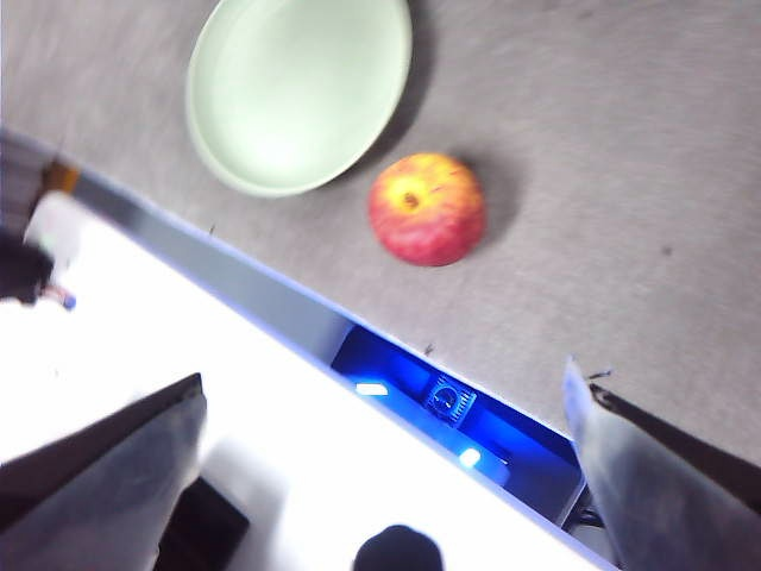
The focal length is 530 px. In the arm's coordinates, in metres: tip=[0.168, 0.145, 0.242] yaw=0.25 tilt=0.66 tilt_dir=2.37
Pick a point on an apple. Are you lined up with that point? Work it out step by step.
Apple: pixel (426, 199)
Where the gripper would land if it went straight down: (521, 384)
Error right in the image ≈ -0.043 m
Error up in the image ≈ 0.108 m
Image right, in the arm's axes = (cos(yaw), sin(yaw)) = (cos(0.25), sin(0.25)) = (0.969, 0.247)
Image up, in the arm's axes = (-sin(yaw), cos(yaw)) = (-0.247, 0.969)
Move = error right * image right + error up * image up = -0.043 * (0.969, 0.247) + 0.108 * (-0.247, 0.969) = (-0.068, 0.094) m
New position = tip + move = (0.168, 0.145) + (-0.068, 0.094) = (0.100, 0.239) m
Length of the move = sqrt((-0.068)^2 + 0.094^2) = 0.116 m
Lined up (within 0.02 m)? 0.116 >= 0.02, so no
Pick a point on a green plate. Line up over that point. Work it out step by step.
Green plate: pixel (297, 80)
Where the gripper would land if it went straight down: (521, 384)
Error right in the image ≈ -0.173 m
Error up in the image ≈ 0.244 m
Image right, in the arm's axes = (cos(yaw), sin(yaw)) = (cos(0.25), sin(0.25)) = (0.969, 0.247)
Image up, in the arm's axes = (-sin(yaw), cos(yaw)) = (-0.247, 0.969)
Move = error right * image right + error up * image up = -0.173 * (0.969, 0.247) + 0.244 * (-0.247, 0.969) = (-0.228, 0.194) m
New position = tip + move = (0.168, 0.145) + (-0.228, 0.194) = (-0.060, 0.339) m
Length of the move = sqrt((-0.228)^2 + 0.194^2) = 0.299 m
Lined up already (within 0.02 m)? 0.299 >= 0.02, so no
